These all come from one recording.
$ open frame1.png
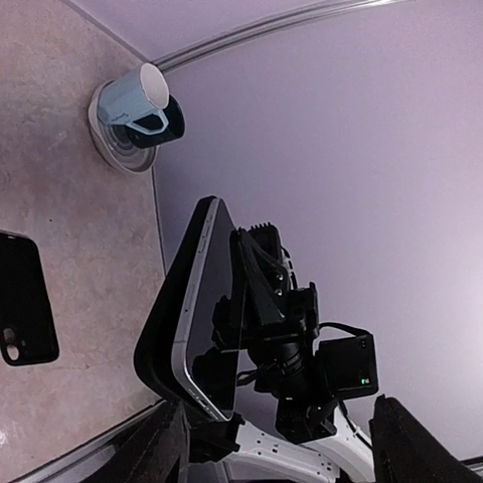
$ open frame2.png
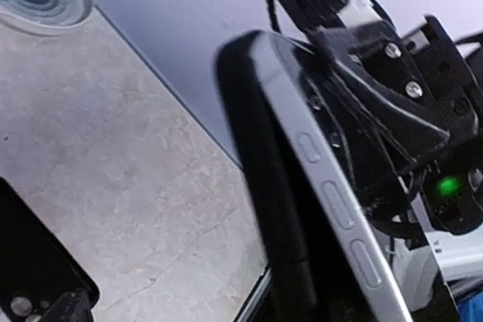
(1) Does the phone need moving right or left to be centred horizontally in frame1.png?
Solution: right
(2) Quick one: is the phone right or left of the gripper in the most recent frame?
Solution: left
